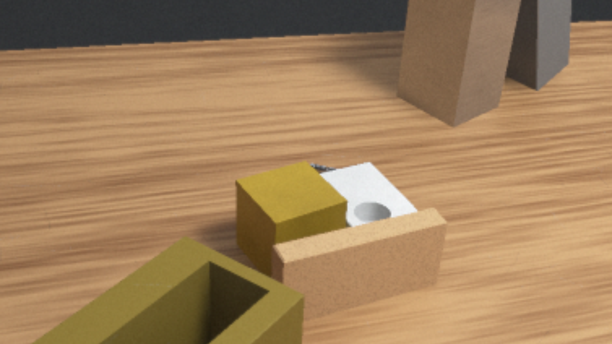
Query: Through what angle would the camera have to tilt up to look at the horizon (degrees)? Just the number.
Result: 33
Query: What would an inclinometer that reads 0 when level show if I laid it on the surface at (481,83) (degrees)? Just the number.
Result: 90
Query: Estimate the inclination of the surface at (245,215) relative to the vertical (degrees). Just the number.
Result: 0
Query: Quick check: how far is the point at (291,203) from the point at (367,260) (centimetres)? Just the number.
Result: 4
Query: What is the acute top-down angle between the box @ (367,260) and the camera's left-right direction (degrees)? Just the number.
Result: 24
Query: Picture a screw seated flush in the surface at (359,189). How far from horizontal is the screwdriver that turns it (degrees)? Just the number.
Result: 90
